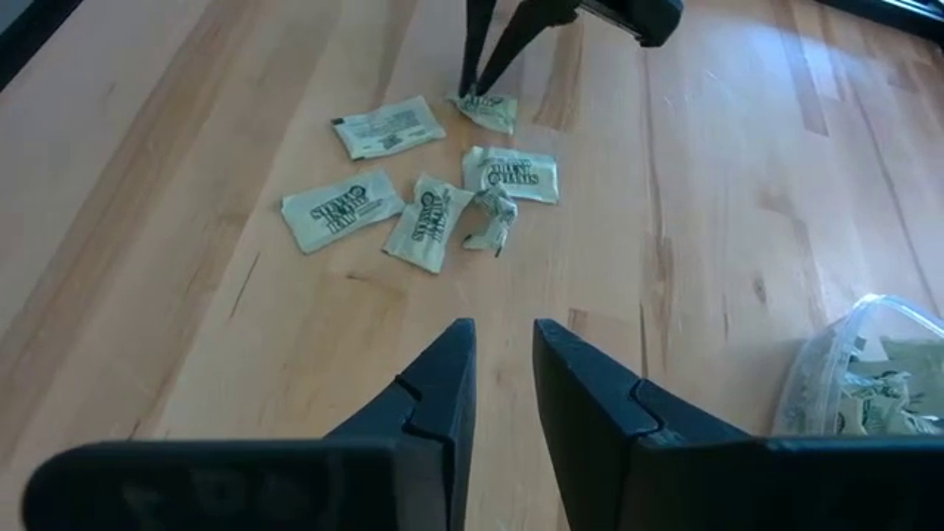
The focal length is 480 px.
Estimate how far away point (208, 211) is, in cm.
24.4
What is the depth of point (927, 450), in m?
0.04
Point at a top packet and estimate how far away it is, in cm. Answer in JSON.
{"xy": [519, 170], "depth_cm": 29.8}
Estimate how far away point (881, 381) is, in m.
0.24
